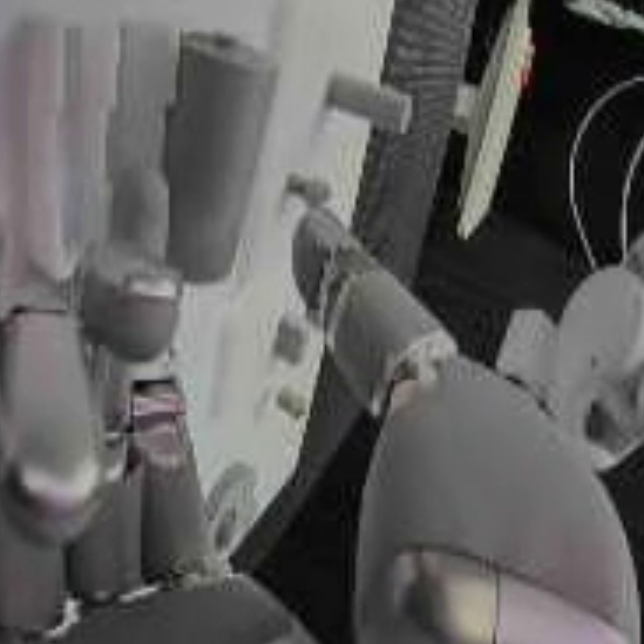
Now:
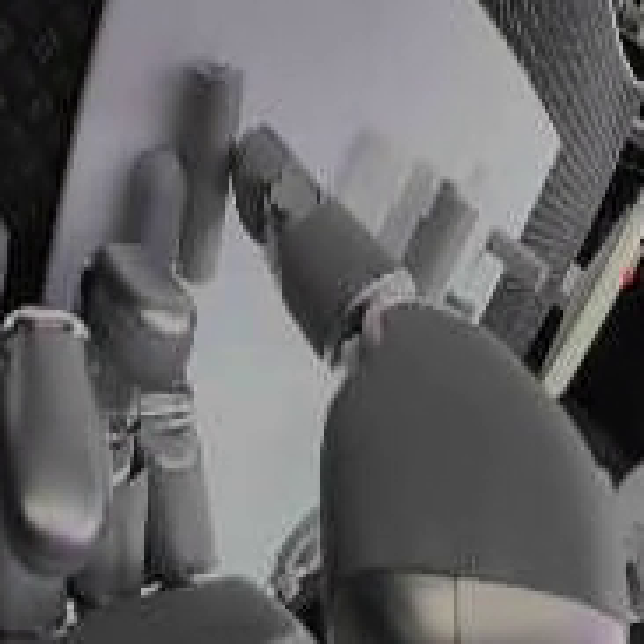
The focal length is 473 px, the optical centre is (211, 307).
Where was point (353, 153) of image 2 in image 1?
[20, 58]
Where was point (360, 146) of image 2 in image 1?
[31, 42]
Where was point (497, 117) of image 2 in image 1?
out of view
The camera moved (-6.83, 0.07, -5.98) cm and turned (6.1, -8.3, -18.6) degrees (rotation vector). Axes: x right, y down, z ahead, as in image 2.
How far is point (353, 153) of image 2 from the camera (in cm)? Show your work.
In image 1: (20, 58)
Lens distortion: too large to triangulate
Depth by eye: about 17.1 cm
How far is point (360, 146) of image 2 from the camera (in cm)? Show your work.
In image 1: (31, 42)
Lens distortion: too large to triangulate
Depth by eye: about 17.2 cm
